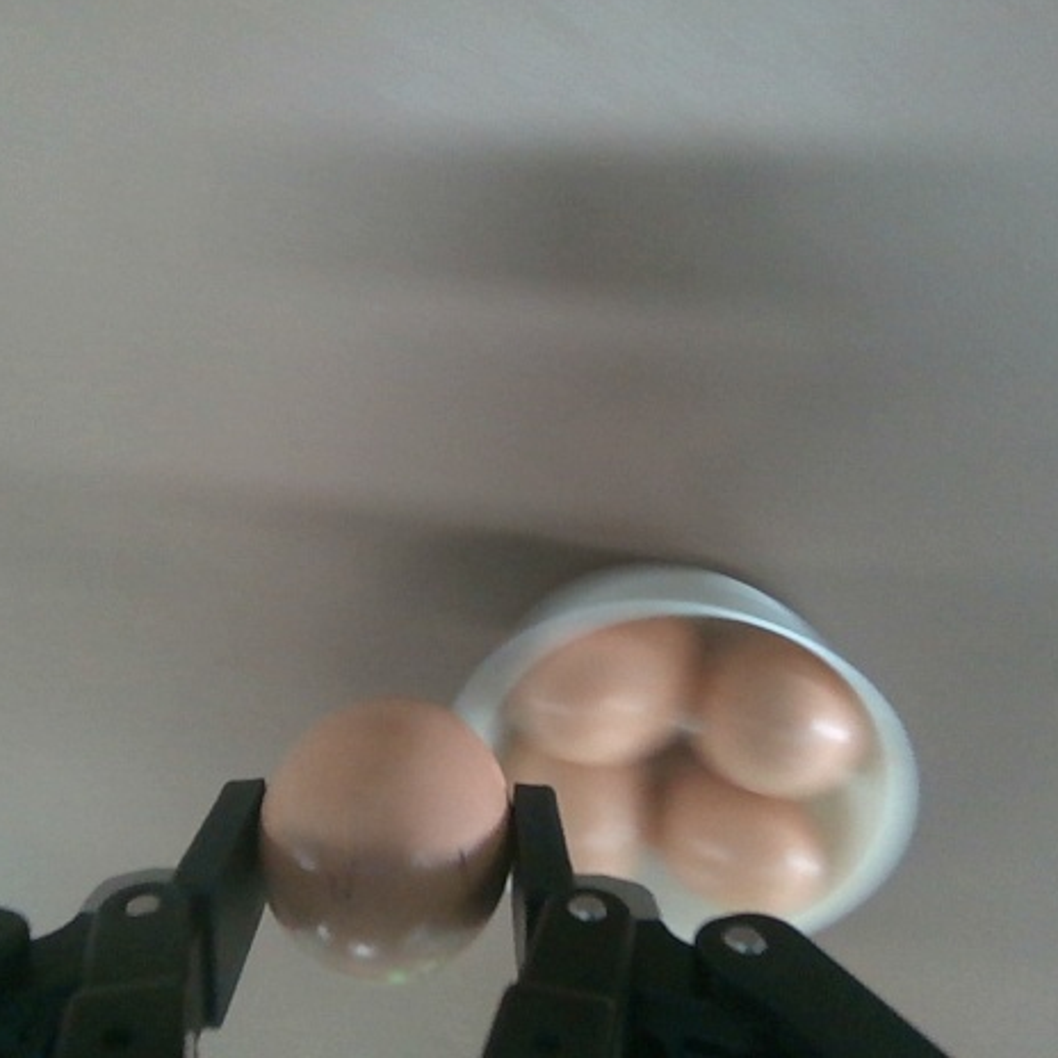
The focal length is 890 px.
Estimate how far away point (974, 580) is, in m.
0.250
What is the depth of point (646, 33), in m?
0.213
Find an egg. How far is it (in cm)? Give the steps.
Position in the image: (384, 819)
Opposite edges: (384, 701), (384, 979)
Apparent size = 979 − 701 = 278 px
True size ≈ 4.4 cm
Depth = focal length × true size / apparent size = 890 × 4.4 / 278 = 14.1 cm
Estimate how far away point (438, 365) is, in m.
0.255
